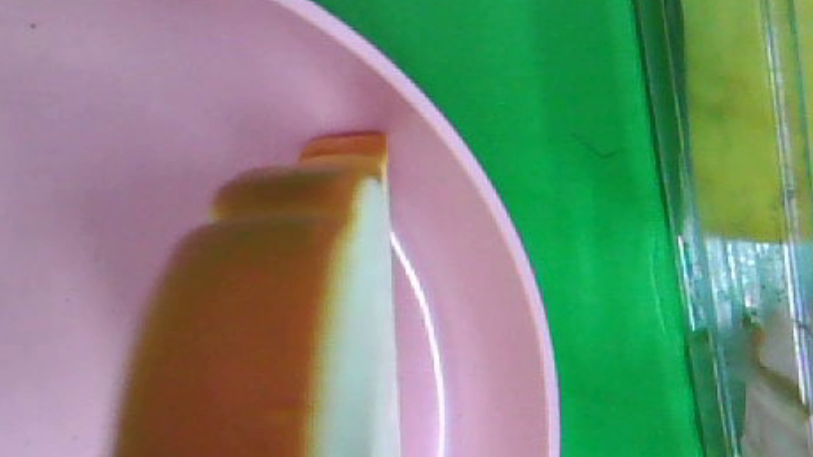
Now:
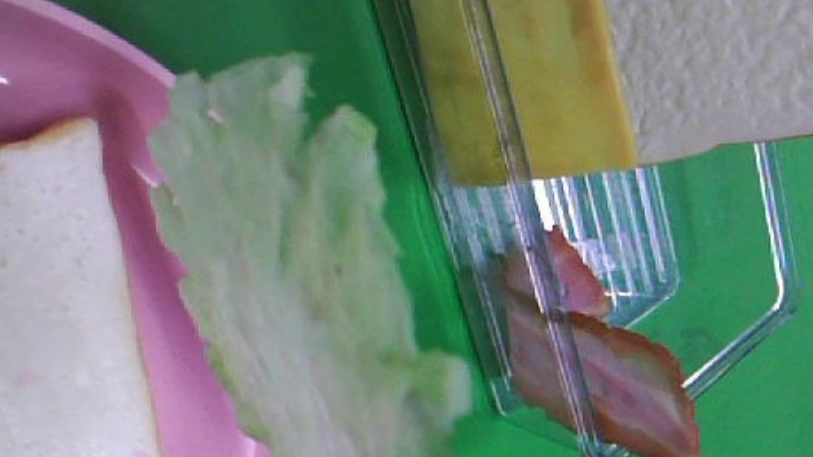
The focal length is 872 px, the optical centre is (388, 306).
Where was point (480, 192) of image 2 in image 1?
[742, 247]
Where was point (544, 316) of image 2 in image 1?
[806, 408]
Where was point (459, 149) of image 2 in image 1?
[721, 194]
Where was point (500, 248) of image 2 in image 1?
[756, 317]
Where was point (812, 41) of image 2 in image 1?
out of view
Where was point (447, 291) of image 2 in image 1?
[675, 354]
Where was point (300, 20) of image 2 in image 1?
[552, 28]
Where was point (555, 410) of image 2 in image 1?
out of view
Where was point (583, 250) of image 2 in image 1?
out of view
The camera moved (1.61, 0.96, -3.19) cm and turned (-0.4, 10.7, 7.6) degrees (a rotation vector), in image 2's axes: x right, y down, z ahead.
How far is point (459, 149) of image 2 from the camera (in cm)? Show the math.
Same point in image 1: (721, 194)
Lens distortion: small
With the camera's turn undone = (721, 194) rotated by (0.4, -10.7, -7.6) degrees = (529, 163)
Disparity in x = 529 - 459 = 70 px
Pixels from centre = 529 - 388 = 141 px
Depth = (focal length * move right - pixels from centre * move ahead) / disparity = (872 * 1.61 - 141 * (-3.19)) / 70 = (1403.92 - (-449.79)) / 70 = 1853.71 / 70 = 26.5 cm
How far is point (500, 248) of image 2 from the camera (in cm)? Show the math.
Same point in image 1: (756, 317)
Lens distortion: small
With the camera's turn undone = (756, 317) rotated by (0.4, -10.7, -7.6) degrees = (575, 275)
Disparity in x = 575 - 500 = 75 px
Pixels from centre = 575 - 388 = 187 px
Depth = (focal length * move right - pixels from centre * move ahead) / disparity = (872 * 1.61 - 187 * (-3.19)) / 75 = (1403.92 - (-596.53)) / 75 = 2000.45 / 75 = 26.7 cm
